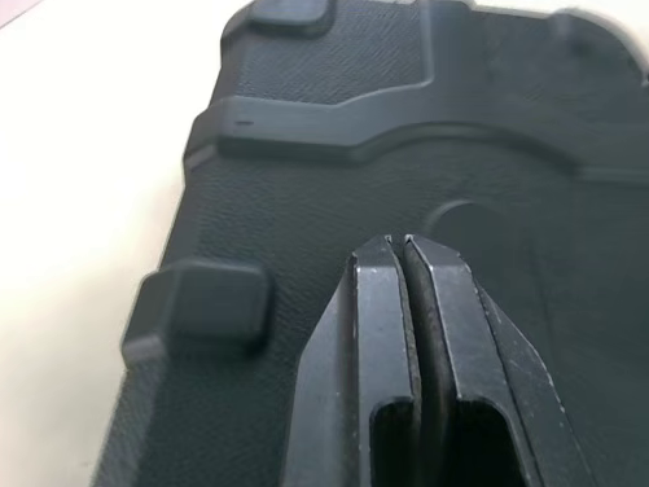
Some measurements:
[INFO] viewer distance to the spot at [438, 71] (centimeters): 14.1
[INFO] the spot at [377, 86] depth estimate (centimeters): 13.5
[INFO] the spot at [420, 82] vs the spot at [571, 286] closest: spot at [571, 286]
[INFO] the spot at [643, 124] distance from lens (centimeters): 13.7
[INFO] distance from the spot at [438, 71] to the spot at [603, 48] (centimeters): 6.3
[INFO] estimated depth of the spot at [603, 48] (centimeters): 15.8
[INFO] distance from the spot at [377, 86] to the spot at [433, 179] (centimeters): 3.3
